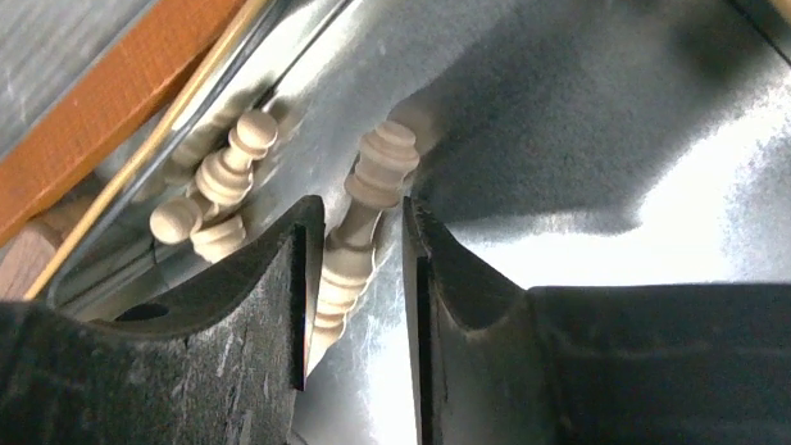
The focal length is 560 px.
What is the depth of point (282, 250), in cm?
10.4
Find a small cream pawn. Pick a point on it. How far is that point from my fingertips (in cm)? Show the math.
Where the fingertips would meet: at (363, 212), depth ≈ 14.9 cm
Small cream pawn: at (176, 221), depth ≈ 15.2 cm
Ahead = object depth - fingertip depth = 15.2 - 14.9 = 0.3 cm
Right of the fingertips ≈ -5.1 cm
Down from the fingertips ≈ 0.3 cm
Straight-line distance = √(ahead² + right² + down²) = √(0.3² + (-5.1)² + 0.3²) = 5.1 cm
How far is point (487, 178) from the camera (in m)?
0.14
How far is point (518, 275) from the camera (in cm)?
15.0
